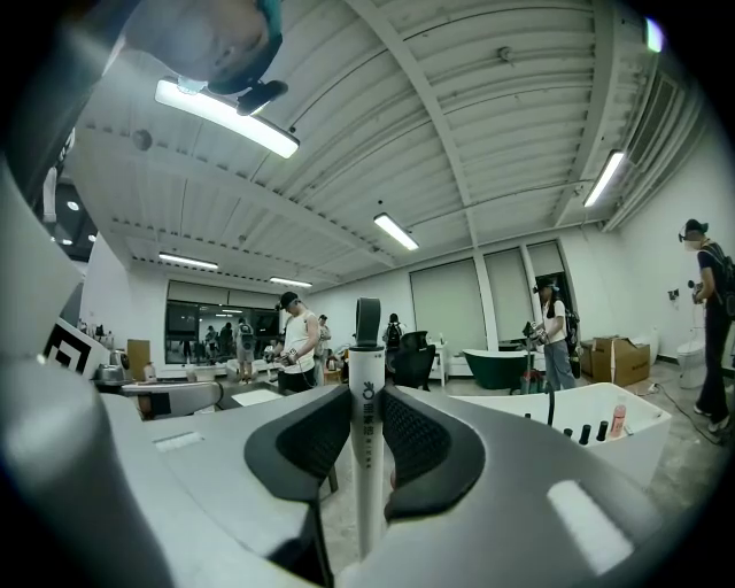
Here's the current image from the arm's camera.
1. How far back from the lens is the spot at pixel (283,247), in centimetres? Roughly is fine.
301
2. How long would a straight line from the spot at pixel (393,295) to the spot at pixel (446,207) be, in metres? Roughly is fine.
2.40
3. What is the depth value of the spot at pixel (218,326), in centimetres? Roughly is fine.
374
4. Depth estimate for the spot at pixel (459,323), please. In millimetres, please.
3309
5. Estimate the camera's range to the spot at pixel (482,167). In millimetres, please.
1478
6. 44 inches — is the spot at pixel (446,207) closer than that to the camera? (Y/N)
N.
